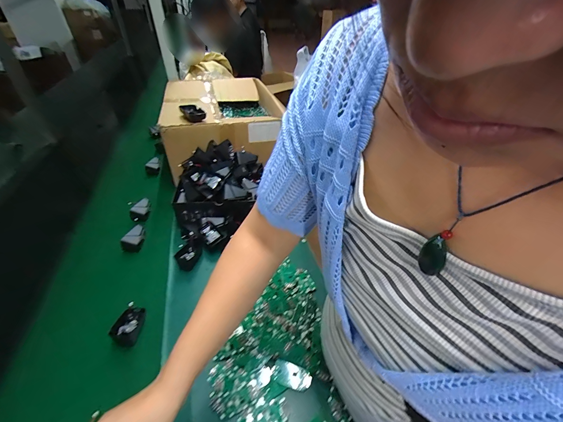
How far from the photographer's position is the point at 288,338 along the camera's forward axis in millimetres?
476

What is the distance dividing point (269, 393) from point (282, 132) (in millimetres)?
411

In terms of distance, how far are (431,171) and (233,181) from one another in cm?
60.9

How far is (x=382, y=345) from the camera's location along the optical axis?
0.763 ft

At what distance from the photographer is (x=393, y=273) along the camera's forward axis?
8.21 inches

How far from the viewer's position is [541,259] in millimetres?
128

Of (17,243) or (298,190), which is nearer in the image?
(298,190)

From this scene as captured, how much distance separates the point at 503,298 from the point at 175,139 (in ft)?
2.465

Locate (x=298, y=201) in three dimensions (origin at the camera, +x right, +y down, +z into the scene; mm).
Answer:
(19, -10, 295)

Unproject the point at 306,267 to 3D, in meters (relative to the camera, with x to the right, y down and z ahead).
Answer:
(0.060, 0.135, 0.639)

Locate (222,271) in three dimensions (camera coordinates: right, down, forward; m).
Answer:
(-0.073, 0.075, 0.333)

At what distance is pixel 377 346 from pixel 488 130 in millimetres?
192

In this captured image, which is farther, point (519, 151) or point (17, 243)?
point (17, 243)

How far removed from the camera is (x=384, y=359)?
231mm

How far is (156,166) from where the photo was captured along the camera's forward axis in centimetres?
99.8

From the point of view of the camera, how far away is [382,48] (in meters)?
0.191

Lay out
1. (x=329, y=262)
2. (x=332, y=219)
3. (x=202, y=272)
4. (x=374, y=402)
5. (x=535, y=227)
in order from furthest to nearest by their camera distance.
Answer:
1. (x=202, y=272)
2. (x=374, y=402)
3. (x=329, y=262)
4. (x=332, y=219)
5. (x=535, y=227)

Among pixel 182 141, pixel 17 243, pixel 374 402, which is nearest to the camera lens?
pixel 374 402

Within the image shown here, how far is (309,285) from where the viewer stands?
0.604 m

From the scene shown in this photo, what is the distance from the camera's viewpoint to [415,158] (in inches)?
6.93

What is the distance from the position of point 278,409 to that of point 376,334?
0.286 metres

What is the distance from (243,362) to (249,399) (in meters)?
0.059

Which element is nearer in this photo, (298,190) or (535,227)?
(535,227)
